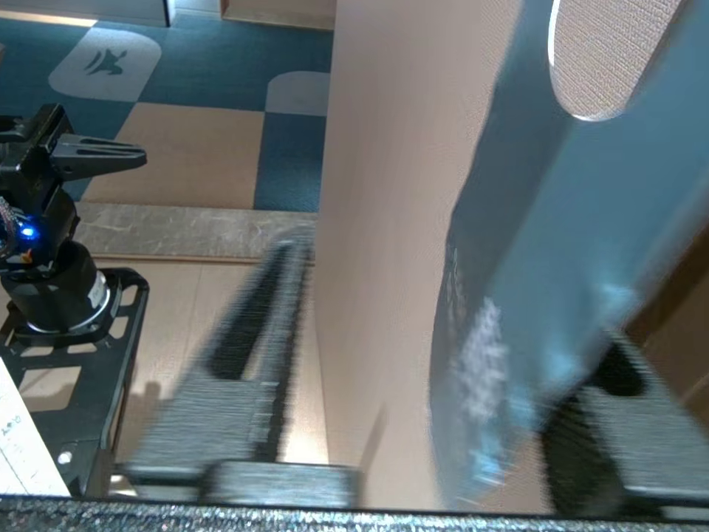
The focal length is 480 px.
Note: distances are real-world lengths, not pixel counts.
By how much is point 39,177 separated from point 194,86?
6.346ft

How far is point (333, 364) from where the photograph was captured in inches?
36.52

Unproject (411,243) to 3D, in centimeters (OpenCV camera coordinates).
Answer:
(4.9, -1.9, 41.0)

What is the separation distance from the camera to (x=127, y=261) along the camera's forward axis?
4.375 feet

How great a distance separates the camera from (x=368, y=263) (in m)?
0.602

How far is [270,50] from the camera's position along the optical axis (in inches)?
97.52

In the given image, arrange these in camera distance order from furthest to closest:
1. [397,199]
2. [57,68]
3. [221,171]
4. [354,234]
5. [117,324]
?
[57,68] > [221,171] > [354,234] > [117,324] > [397,199]

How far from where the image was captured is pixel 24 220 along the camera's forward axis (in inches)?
16.67

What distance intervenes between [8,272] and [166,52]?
2222 mm

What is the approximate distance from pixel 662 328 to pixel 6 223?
1.490 ft

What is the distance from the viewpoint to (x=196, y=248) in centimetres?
138.8

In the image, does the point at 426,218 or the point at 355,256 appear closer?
the point at 426,218

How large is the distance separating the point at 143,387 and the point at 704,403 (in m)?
1.159

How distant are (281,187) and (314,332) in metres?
0.635

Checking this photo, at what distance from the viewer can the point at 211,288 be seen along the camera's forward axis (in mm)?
1306

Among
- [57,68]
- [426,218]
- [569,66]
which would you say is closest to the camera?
[569,66]

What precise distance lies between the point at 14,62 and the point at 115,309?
2.217m

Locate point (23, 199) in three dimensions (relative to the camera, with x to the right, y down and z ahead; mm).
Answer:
(-273, -54, 395)

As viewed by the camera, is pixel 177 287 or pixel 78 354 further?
pixel 177 287

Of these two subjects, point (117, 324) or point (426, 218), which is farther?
point (117, 324)

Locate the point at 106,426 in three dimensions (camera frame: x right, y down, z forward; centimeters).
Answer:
(-24.3, 15.8, 46.9)

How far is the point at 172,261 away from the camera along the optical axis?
1357mm

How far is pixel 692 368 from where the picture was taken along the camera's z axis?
0.112 metres
